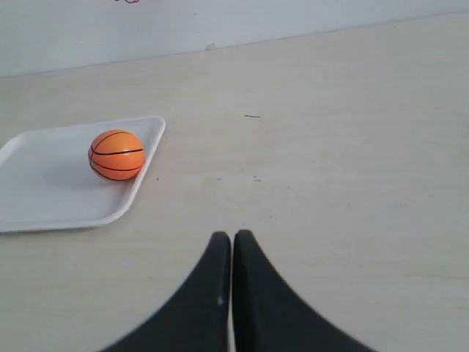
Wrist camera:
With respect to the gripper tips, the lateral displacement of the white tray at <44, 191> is 228 mm left.
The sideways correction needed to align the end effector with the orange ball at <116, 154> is 127 mm left.
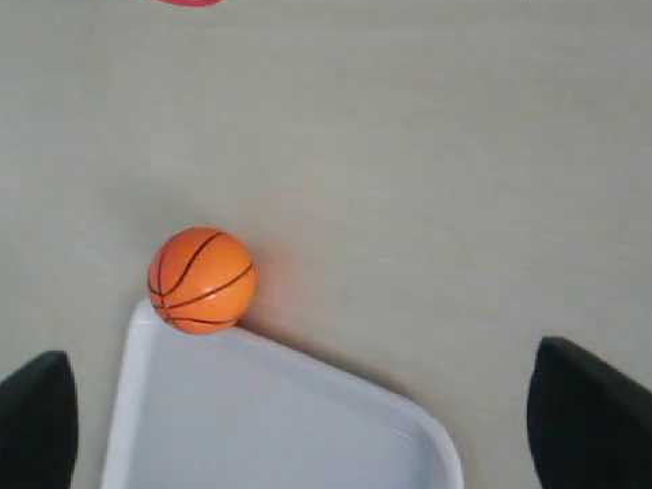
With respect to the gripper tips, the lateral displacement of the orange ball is 46 mm left.
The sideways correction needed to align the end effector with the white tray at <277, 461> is 10 mm left.
